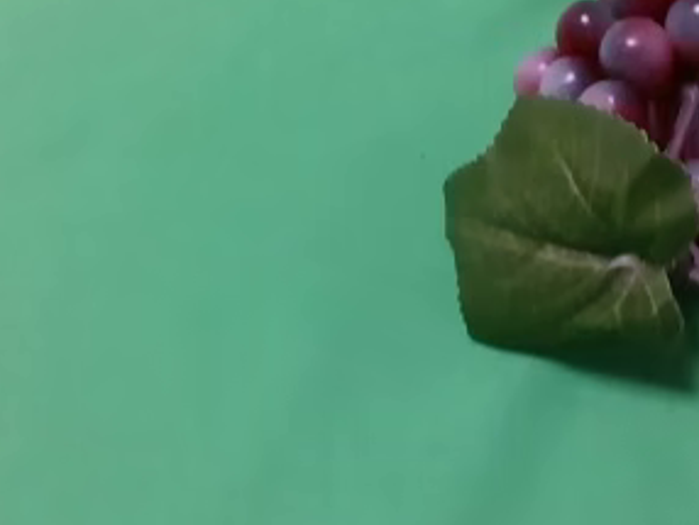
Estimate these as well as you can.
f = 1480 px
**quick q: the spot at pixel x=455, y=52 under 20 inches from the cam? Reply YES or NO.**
YES

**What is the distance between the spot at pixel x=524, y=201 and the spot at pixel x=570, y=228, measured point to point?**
0.5 inches

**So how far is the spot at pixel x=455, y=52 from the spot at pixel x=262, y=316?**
3.9 inches

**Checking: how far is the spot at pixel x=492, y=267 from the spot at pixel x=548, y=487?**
2.2 inches

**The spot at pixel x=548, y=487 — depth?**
14.3 inches

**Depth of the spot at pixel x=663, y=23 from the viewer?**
15.0 inches

